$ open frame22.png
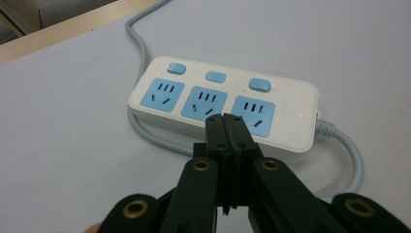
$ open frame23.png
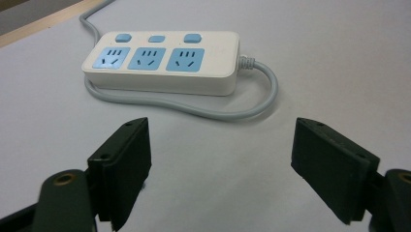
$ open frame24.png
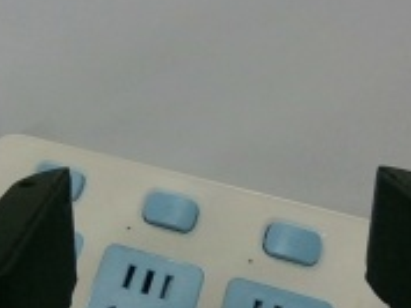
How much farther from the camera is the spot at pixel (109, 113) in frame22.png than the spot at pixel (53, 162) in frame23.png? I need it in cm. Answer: 3.4
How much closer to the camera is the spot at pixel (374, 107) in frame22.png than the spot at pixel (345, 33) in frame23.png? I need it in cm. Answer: 5.2
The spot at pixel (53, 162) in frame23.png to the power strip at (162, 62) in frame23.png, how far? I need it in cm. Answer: 14.2
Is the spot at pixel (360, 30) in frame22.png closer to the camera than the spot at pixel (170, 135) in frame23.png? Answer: nope
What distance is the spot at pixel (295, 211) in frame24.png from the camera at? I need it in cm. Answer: 17.4
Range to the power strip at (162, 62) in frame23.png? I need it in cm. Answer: 21.5
